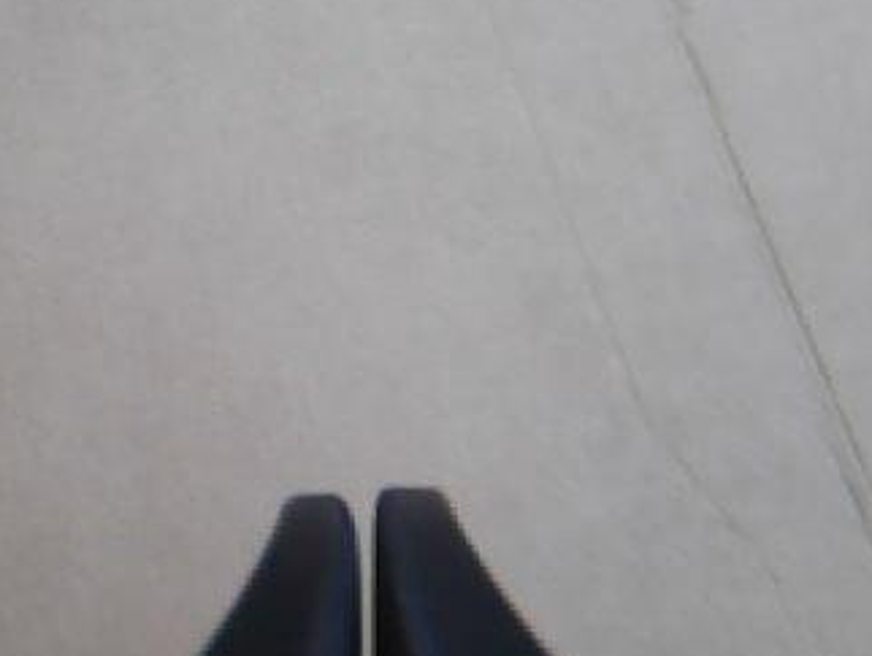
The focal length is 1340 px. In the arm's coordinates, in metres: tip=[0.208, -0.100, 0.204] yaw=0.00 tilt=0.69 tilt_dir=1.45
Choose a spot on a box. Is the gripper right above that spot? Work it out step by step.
Box: at (312, 63)
Going straight down, the gripper lands at: (293, 641)
Error right in the image ≈ 0.006 m
Error up in the image ≈ 0.119 m
Image right, in the arm's axes = (cos(yaw), sin(yaw)) = (cos(0.00), sin(0.00)) = (1.000, 0.000)
Image up, in the arm's axes = (-sin(yaw), cos(yaw)) = (0.000, 1.000)
Move = error right × image right + error up × image up = 0.006 × (1.000, 0.000) + 0.119 × (0.000, 1.000) = (0.006, 0.119) m
New position = tip + move = (0.208, -0.100) + (0.006, 0.119) = (0.214, 0.019) m
Distance to move = √(0.006² + 0.119²) = 0.119 m
Lined up (within 0.02 m)? 0.119 ≥ 0.02, so no
